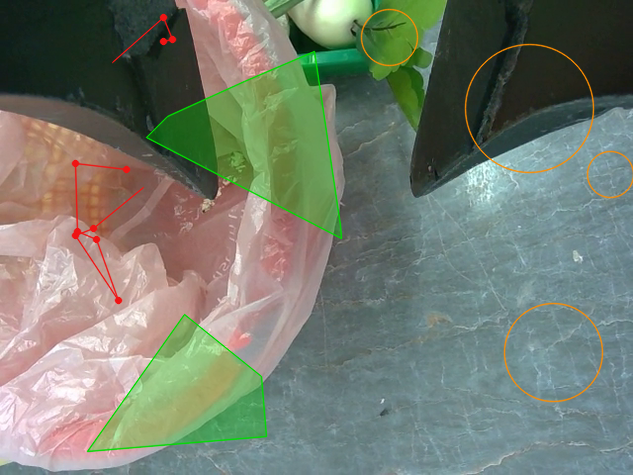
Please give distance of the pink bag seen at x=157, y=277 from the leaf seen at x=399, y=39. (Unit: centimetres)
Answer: 21.7 cm.
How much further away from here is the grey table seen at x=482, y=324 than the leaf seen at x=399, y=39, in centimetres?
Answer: 9.3 cm.
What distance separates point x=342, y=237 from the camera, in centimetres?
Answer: 36.9 cm.
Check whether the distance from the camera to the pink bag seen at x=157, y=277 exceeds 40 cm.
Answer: No.
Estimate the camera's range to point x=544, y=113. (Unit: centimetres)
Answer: 7.4 cm.
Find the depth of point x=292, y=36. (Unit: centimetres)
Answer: 33.0 cm.
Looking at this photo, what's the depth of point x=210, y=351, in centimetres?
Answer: 16.4 cm.
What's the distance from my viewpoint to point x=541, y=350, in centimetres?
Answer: 32.6 cm.
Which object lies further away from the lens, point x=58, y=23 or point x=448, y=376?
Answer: Point x=448, y=376.
